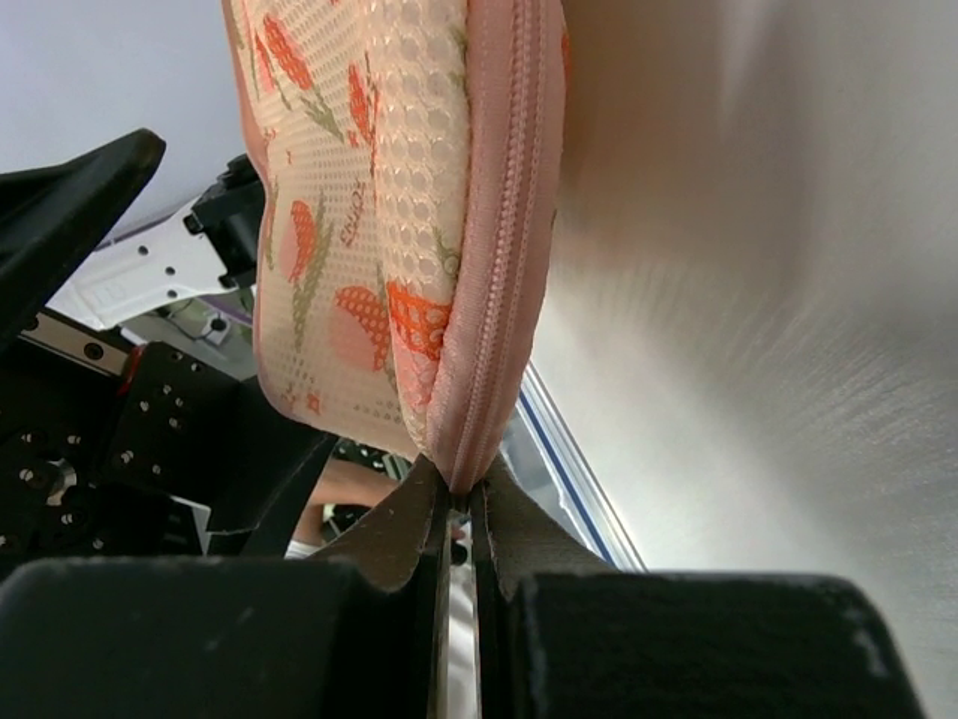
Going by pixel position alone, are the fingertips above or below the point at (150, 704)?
above
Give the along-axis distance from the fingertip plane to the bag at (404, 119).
1.1 cm
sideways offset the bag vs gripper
left 0.8 cm
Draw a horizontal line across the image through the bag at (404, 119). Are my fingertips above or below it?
below
